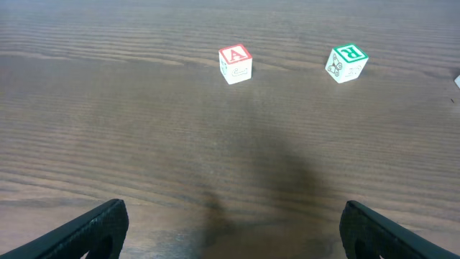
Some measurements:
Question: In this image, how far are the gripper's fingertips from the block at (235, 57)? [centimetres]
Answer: The Euclidean distance from the gripper fingertips to the block at (235, 57) is 19.9 centimetres.

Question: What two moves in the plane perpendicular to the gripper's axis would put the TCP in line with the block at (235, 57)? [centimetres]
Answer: The sideways and vertical offset from the gripper's axis to the block at (235, 57) is 0.4 centimetres right and 3.0 centimetres up.

